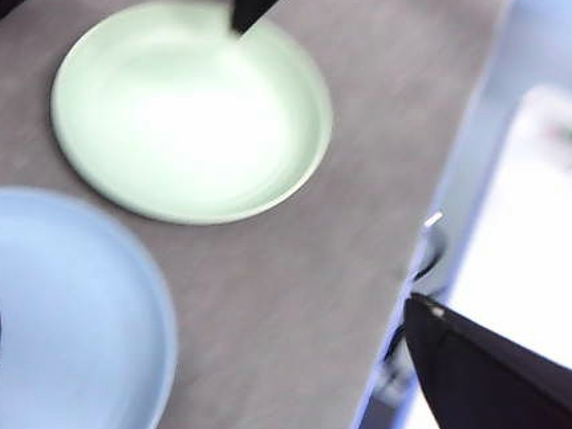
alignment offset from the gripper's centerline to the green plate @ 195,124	6 mm to the left / 38 mm down.
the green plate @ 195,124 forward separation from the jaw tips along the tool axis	334 mm.
